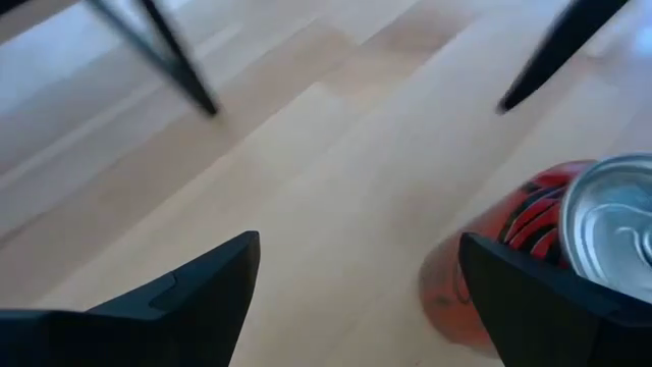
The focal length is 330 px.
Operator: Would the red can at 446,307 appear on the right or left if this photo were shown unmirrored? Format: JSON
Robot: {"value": "right"}
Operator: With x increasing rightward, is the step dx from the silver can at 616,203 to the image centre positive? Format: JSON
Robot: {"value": "no"}
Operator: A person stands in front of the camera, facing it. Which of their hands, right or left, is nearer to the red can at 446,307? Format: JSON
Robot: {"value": "left"}
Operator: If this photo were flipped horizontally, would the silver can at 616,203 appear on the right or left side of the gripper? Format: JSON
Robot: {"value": "left"}
